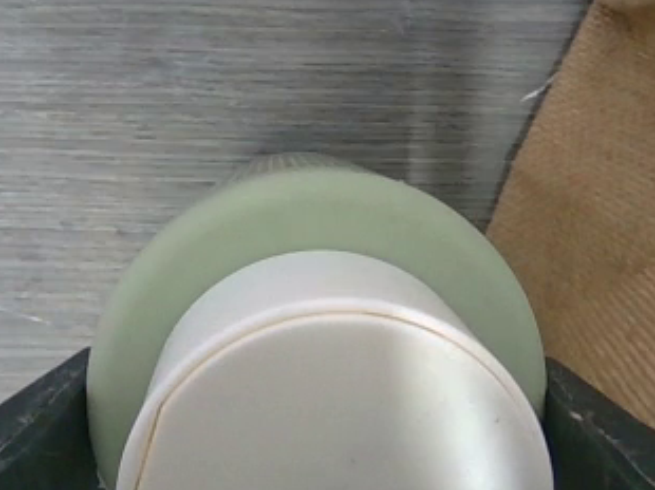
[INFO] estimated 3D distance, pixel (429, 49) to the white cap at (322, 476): 178 millimeters
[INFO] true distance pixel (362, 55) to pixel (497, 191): 59 millimeters
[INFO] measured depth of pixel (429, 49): 251 millimeters
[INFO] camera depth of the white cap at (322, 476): 98 millimeters
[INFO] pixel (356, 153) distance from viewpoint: 259 millimeters
